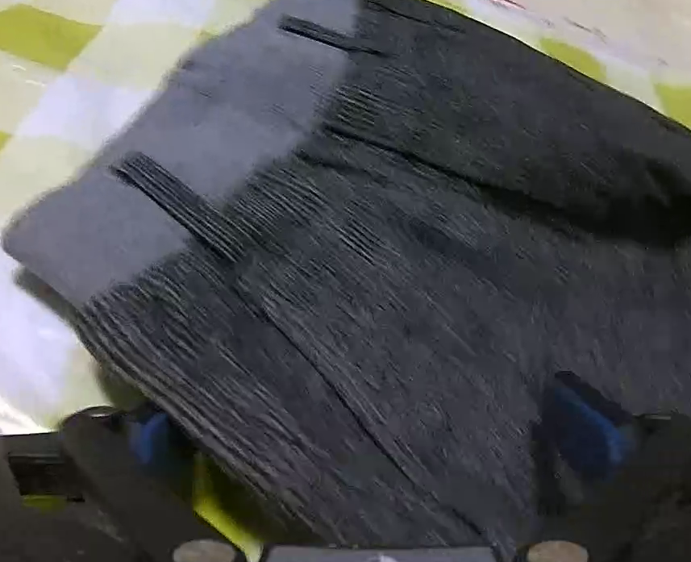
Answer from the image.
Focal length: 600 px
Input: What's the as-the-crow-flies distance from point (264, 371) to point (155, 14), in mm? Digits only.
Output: 231
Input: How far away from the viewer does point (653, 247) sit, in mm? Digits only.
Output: 239
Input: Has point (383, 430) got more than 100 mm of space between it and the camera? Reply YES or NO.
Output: YES.
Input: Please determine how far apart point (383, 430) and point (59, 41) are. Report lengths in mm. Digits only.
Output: 239
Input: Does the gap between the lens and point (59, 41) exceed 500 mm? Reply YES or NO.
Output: NO.
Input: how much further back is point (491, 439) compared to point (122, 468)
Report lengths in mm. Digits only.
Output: 80
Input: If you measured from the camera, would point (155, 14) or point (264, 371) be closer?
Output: point (264, 371)
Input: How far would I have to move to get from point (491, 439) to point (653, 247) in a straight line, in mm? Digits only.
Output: 135
